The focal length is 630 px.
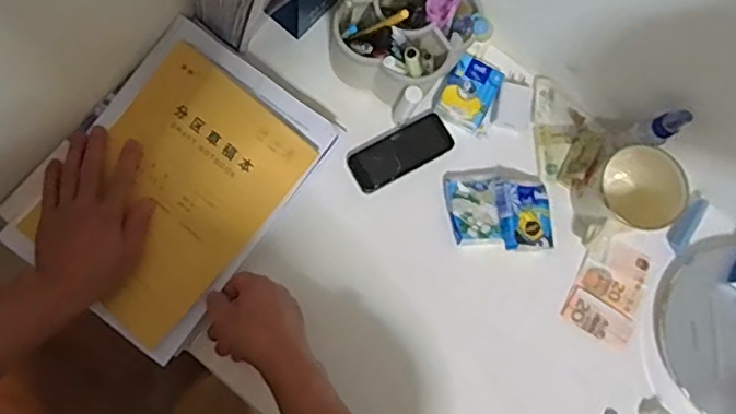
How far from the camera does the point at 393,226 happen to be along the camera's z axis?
0.692 m

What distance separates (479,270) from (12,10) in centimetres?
50.9

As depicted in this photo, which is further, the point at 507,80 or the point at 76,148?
the point at 507,80

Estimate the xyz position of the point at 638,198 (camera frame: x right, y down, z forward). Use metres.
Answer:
(0.300, -0.013, 0.747)

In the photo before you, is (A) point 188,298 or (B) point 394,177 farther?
(B) point 394,177

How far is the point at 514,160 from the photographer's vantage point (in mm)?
734

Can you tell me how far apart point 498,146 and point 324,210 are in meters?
0.212

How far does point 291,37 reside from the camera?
730mm

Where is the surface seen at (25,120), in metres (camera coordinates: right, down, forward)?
(-0.316, -0.080, 0.550)

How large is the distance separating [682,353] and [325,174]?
422mm

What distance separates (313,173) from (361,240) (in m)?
0.091

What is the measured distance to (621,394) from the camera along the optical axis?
70.1 centimetres

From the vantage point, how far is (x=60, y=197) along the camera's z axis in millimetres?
594

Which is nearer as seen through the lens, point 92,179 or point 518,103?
point 92,179

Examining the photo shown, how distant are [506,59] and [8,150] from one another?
54.2 centimetres

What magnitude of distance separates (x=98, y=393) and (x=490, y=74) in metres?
1.198

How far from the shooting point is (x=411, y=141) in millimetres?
711

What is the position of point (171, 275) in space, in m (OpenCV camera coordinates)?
(-0.201, 0.069, 0.630)

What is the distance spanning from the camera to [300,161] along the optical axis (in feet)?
2.111

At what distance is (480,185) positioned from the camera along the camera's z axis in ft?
2.299

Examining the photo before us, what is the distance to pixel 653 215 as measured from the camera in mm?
739
